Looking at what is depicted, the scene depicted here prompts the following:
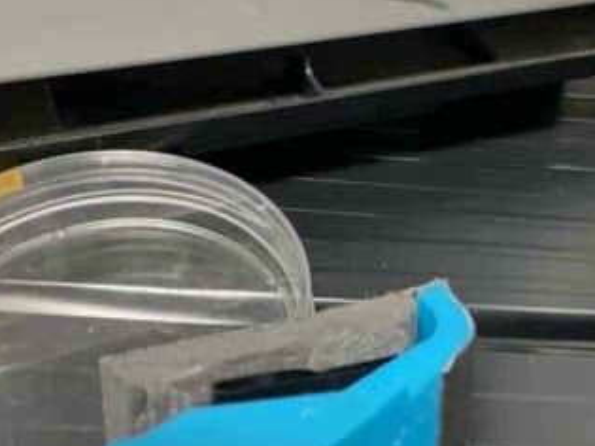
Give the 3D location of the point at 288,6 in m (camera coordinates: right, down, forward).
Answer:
(-0.003, -0.063, 0.246)

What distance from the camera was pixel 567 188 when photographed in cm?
26.9

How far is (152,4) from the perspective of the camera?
0.23m

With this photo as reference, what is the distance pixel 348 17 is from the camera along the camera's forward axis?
25.5 centimetres

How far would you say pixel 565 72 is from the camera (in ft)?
0.90

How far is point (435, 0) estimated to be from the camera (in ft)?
0.85

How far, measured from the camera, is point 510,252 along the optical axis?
245 millimetres

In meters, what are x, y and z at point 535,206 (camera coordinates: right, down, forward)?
(0.074, -0.005, 0.261)

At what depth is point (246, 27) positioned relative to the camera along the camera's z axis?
24.6cm

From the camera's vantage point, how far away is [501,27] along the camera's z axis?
0.905ft

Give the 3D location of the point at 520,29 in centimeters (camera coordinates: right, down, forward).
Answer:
(7.4, -6.4, 27.6)

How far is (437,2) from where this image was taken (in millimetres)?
261
